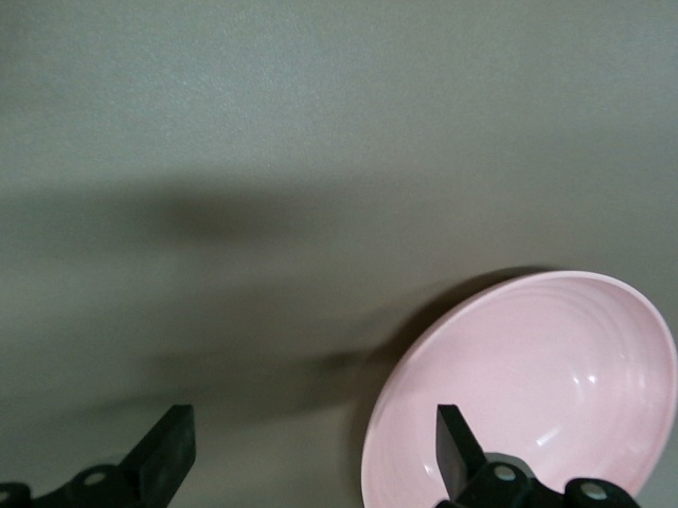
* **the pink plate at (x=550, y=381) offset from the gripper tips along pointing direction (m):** 0.08
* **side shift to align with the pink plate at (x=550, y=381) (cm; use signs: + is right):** +14
